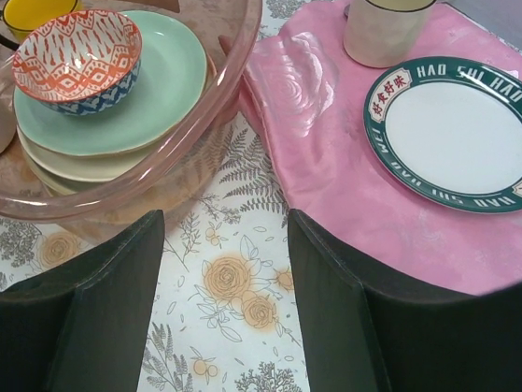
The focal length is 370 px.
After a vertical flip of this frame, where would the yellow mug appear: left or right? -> left
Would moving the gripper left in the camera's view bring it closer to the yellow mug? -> yes
